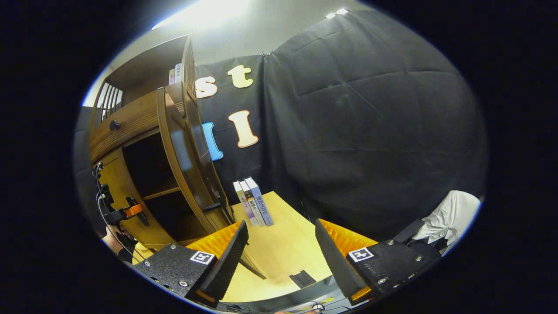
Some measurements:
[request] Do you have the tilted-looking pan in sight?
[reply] no
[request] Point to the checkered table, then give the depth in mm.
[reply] not in view
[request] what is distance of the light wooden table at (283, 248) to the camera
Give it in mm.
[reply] approx. 461 millimeters
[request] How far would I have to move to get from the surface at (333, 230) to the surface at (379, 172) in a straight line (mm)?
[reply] approx. 573 millimeters
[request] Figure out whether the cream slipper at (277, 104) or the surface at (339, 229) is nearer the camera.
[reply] can't see any cream slipper
